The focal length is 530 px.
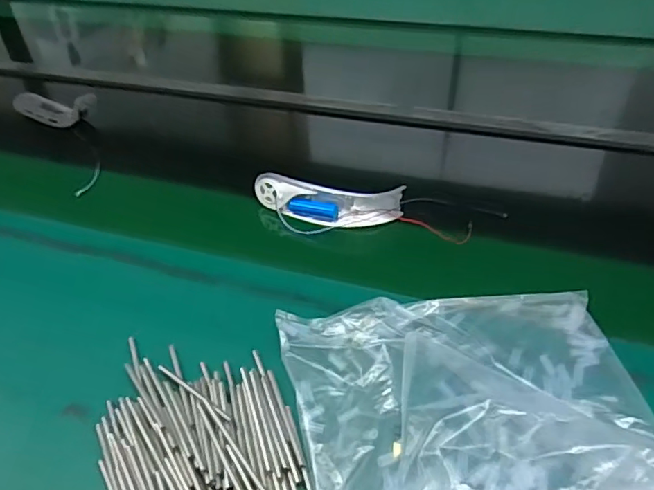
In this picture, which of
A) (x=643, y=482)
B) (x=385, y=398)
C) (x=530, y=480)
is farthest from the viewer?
(x=385, y=398)

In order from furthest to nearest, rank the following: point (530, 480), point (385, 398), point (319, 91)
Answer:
point (319, 91) > point (385, 398) > point (530, 480)

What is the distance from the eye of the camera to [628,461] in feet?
1.066

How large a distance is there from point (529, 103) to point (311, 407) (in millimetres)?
1544

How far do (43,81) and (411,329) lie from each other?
5.897 feet

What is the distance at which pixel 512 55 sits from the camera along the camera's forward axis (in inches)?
66.02

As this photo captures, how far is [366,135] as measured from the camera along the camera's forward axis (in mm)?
2012

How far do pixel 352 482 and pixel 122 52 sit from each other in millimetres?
2441

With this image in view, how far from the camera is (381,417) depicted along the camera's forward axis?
18.44 inches

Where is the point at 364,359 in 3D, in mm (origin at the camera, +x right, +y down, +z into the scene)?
(36, 111, 516)

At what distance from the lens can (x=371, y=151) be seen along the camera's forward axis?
203.4cm

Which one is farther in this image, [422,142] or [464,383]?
[422,142]

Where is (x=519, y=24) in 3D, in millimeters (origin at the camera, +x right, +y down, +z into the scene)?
(562, -645, 1564)

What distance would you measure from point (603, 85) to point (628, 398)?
1338 millimetres

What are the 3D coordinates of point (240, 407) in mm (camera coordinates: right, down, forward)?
(-78, 147, 480)

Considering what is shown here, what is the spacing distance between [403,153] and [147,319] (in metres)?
1.571

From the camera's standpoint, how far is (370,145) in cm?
202.7

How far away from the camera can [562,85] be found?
162.2 cm

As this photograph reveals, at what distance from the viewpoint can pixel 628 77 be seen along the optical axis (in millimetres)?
1481

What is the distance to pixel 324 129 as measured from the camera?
200.7 centimetres

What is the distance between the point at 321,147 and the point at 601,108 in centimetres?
95.7

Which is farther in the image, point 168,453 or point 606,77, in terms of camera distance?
point 606,77

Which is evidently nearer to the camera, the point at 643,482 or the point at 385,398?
the point at 643,482
